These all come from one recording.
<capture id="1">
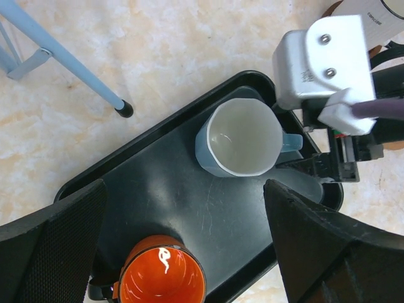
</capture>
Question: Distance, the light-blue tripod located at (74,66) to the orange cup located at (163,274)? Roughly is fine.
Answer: 27 centimeters.

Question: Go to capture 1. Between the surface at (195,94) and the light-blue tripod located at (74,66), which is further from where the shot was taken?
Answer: The surface at (195,94).

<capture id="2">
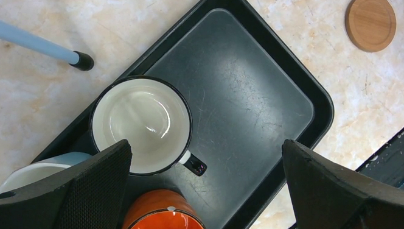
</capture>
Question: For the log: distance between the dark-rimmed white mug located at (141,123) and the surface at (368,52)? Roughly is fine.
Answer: 37 centimeters.

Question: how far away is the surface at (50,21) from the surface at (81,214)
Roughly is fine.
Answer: 29 centimeters.

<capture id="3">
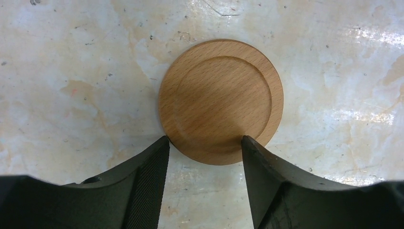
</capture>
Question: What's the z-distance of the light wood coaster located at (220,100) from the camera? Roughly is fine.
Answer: 15 centimeters.

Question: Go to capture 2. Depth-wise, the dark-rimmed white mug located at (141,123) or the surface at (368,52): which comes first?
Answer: The dark-rimmed white mug located at (141,123).

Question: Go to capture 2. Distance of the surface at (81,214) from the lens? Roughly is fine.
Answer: 9 centimeters.

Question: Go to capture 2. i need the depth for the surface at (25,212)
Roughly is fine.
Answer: 6 centimeters.

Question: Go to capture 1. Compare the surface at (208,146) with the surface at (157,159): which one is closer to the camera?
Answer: The surface at (208,146).

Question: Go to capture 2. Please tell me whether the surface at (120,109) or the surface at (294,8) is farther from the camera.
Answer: The surface at (294,8).

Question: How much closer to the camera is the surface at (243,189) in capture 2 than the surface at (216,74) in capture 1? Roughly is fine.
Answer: 6 centimeters.

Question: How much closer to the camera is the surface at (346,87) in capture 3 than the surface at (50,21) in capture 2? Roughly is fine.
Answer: 15 centimeters.

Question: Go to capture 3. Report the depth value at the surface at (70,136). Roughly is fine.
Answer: 15 centimeters.

